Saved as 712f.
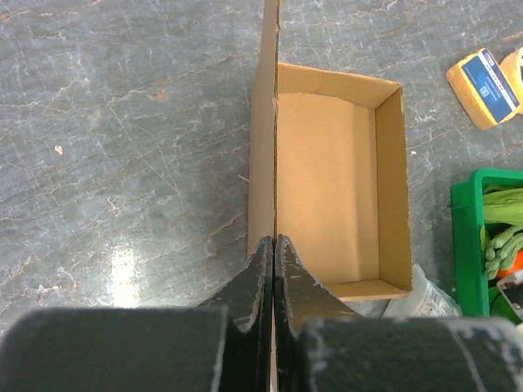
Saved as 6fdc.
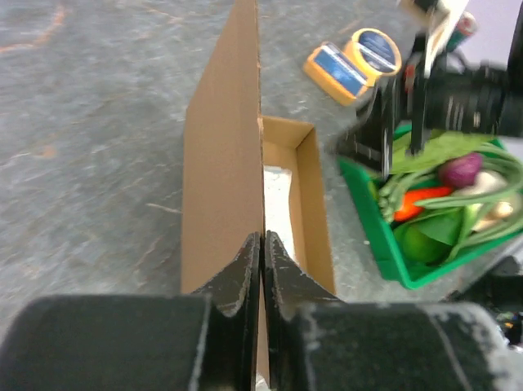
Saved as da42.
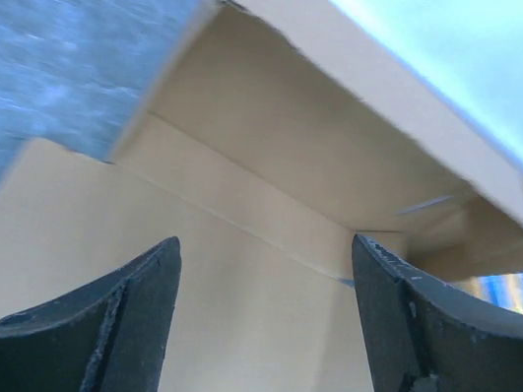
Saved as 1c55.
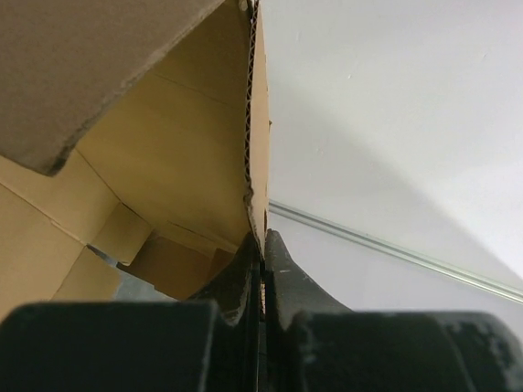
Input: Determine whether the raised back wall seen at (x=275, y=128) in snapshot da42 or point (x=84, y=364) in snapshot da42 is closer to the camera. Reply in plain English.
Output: Point (x=84, y=364) in snapshot da42 is closest.
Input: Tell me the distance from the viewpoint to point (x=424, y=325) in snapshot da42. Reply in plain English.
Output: That's 8.1 cm.
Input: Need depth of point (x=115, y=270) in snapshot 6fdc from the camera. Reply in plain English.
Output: Depth: 38.3 cm.
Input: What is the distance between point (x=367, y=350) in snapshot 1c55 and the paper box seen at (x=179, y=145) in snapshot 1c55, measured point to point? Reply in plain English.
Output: I'd say 19.4 cm.
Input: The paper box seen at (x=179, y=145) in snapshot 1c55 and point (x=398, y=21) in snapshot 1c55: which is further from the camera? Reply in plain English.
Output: I think point (x=398, y=21) in snapshot 1c55.
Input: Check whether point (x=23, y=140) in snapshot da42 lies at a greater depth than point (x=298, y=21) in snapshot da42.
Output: Yes
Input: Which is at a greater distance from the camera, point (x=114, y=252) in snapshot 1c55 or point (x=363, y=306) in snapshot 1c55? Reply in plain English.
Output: I think point (x=363, y=306) in snapshot 1c55.
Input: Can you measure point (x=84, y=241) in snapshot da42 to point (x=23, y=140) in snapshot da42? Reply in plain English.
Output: About 8.3 cm, straight-line.
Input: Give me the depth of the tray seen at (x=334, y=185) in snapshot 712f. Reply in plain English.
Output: About 47.4 cm.
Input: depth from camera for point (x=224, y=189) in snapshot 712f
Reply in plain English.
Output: Around 44.3 cm.
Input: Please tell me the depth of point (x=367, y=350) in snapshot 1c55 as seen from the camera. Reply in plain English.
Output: Close to 3.1 cm.
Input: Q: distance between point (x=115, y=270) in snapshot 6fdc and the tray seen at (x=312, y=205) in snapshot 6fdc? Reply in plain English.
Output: Best guess: 27.4 cm.
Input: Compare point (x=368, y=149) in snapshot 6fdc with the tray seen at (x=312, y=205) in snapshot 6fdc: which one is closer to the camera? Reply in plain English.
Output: Should be point (x=368, y=149) in snapshot 6fdc.
